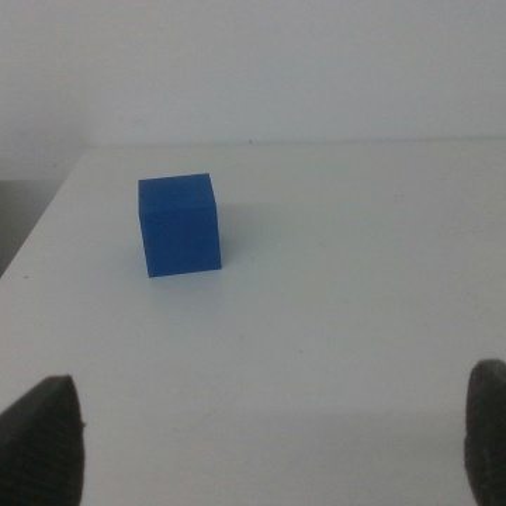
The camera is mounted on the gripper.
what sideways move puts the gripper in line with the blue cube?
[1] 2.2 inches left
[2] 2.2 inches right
1
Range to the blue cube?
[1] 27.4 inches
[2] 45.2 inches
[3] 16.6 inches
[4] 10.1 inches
3
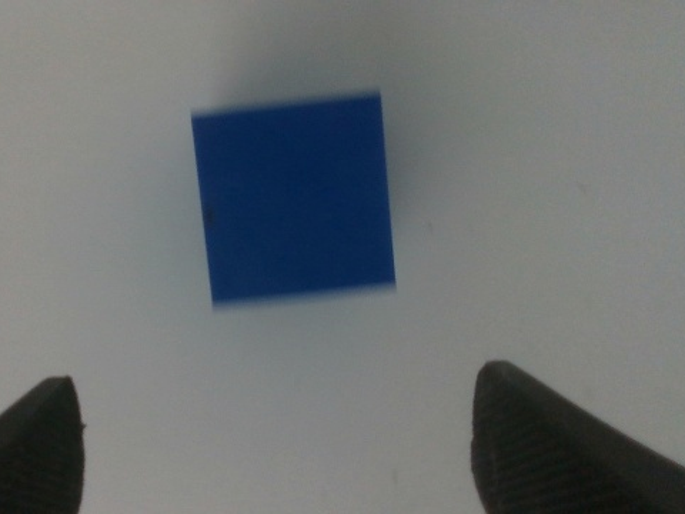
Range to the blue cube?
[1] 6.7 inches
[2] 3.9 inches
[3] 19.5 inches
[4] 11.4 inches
1
